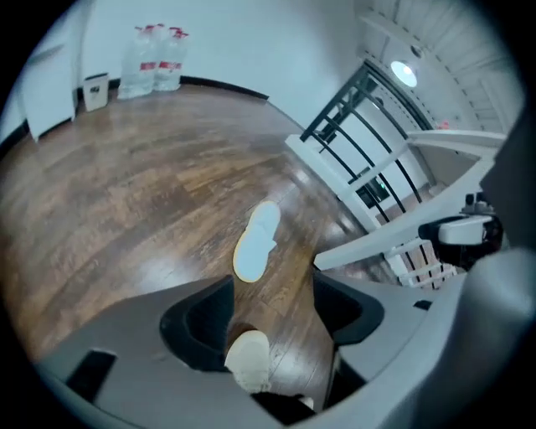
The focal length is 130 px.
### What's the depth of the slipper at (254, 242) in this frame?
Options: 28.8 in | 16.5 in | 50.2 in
16.5 in

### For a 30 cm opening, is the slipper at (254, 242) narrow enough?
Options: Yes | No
Yes

